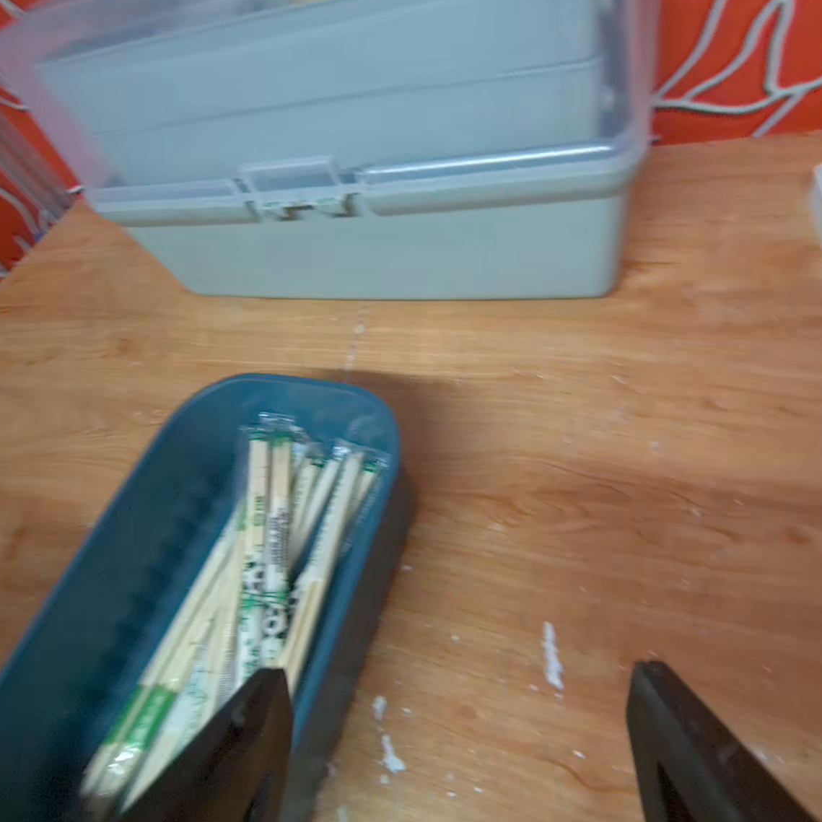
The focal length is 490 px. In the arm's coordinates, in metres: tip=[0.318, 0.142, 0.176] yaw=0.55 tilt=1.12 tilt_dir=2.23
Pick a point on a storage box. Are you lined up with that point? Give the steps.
Storage box: at (365, 143)
Spot straight below the gripper: (542, 756)
Error right in the image ≈ -0.070 m
Error up in the image ≈ 0.294 m
Image right, in the arm's axes = (cos(yaw), sin(yaw)) = (cos(0.55), sin(0.55)) = (0.853, 0.523)
Image up, in the arm's axes = (-sin(yaw), cos(yaw)) = (-0.523, 0.853)
Move = error right * image right + error up * image up = -0.070 * (0.853, 0.523) + 0.294 * (-0.523, 0.853) = (-0.213, 0.214) m
Goal = tip + move = (0.318, 0.142) + (-0.213, 0.214) = (0.105, 0.356) m
Length of the move = sqrt((-0.213)^2 + 0.214^2) = 0.302 m
Lined up (within 0.02 m)? 0.302 >= 0.02, so no
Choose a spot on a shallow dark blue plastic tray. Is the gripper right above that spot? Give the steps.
Shallow dark blue plastic tray: at (4, 807)
Spot straight below the gripper: (542, 756)
Error right in the image ≈ -0.254 m
Error up in the image ≈ -0.019 m
Image right, in the arm's axes = (cos(yaw), sin(yaw)) = (cos(0.55), sin(0.55)) = (0.853, 0.523)
Image up, in the arm's axes = (-sin(yaw), cos(yaw)) = (-0.523, 0.853)
Move = error right * image right + error up * image up = -0.254 * (0.853, 0.523) + (-0.019) * (-0.523, 0.853) = (-0.207, -0.149) m
Goal = tip + move = (0.318, 0.142) + (-0.207, -0.149) = (0.111, -0.007) m
Length of the move = sqrt((-0.207)^2 + (-0.149)^2) = 0.255 m
Lined up (within 0.02 m)? 0.255 >= 0.02, so no
